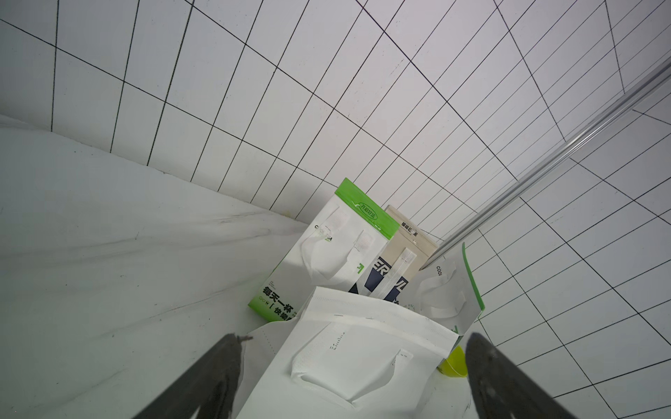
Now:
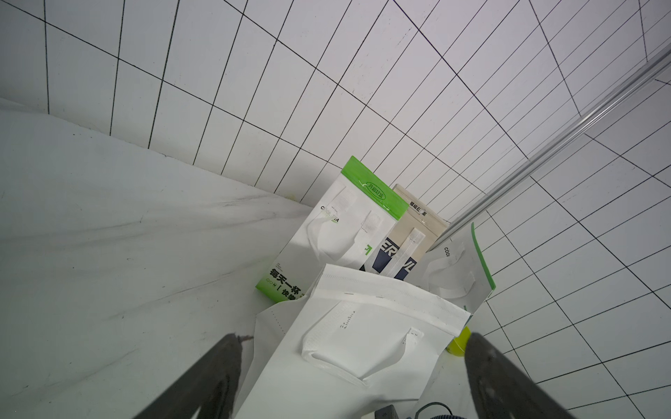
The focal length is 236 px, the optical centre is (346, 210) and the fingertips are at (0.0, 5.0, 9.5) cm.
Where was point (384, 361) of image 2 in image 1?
[373, 383]
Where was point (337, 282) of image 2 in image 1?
[327, 304]
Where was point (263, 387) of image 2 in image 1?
[252, 408]
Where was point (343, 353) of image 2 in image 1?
[332, 375]
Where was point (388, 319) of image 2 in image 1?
[377, 340]
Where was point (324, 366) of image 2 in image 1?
[312, 388]
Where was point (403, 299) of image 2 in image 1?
[393, 320]
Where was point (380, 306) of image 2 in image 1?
[369, 327]
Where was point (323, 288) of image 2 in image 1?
[313, 311]
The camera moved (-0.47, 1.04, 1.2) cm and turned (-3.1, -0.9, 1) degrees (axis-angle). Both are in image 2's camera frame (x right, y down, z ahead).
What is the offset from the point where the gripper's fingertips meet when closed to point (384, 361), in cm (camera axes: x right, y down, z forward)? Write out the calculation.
Same point in image 1: (373, 383)
Lens distortion: small
Without the rotation = (373, 383) rotated by (3.1, 0.9, -1) degrees = (379, 364)
Disparity in x = 379 - 384 = -5 px, too small to triangulate
Estimated depth ≈ 30.0 cm
Right of the camera ≈ 4.7 cm
Down from the camera ≈ 17.9 cm
Offset = (right, down, depth) - fingertips = (4.7, 17.9, 30.0) - (0.0, 5.0, 9.5) = (4.7, 12.9, 20.5) cm
Is that point where the fingertips would close? no
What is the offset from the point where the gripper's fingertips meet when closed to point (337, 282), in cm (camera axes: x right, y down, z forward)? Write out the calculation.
Same point in image 1: (327, 304)
Lens distortion: small
Without the rotation = (327, 304) rotated by (3.1, 0.9, -1) degrees = (333, 290)
Disparity in y = 290 - 282 = 8 px, too small to triangulate
Estimated depth ≈ 23.8 cm
Right of the camera ≈ -0.9 cm
Down from the camera ≈ 6.8 cm
Offset = (right, down, depth) - fingertips = (-0.9, 6.8, 23.8) - (0.0, 5.0, 9.5) = (-0.9, 1.8, 14.3) cm
Is that point where the fingertips would close? no
